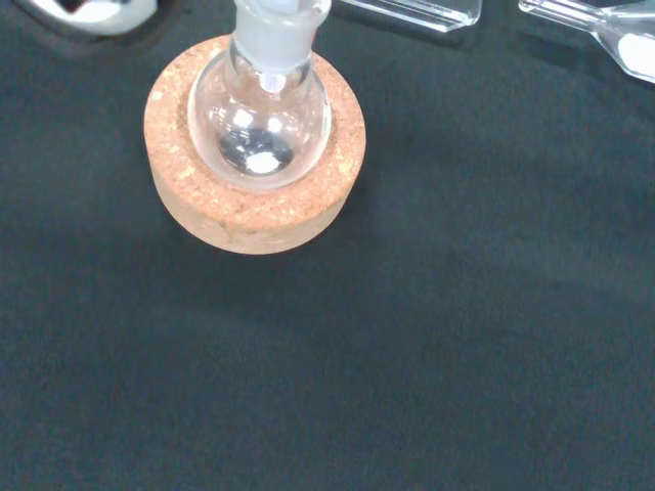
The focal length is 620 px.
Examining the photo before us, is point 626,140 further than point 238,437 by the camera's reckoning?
Yes

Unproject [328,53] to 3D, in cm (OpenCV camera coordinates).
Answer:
(-0.1, -8.4, 27.3)

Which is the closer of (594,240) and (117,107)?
(117,107)

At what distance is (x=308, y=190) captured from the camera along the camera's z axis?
0.714ft

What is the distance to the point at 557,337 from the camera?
0.248 metres

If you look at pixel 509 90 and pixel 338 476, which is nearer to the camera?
pixel 338 476

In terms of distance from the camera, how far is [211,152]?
21.3 cm

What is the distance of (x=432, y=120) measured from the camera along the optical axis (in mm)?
271

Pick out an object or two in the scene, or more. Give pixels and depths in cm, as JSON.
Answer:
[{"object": "round-bottom flask", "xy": [261, 107], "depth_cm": 19.9}]

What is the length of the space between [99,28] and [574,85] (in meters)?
0.210

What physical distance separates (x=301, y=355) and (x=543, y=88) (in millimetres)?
168

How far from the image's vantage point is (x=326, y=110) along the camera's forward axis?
220 millimetres

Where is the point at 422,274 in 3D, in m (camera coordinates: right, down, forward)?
(0.036, 0.011, 0.246)

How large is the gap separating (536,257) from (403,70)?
0.100 metres

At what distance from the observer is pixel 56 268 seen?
22.1cm

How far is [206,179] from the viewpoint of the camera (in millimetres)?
211

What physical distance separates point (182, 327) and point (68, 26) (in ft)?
0.434

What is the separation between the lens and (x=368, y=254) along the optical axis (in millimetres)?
245
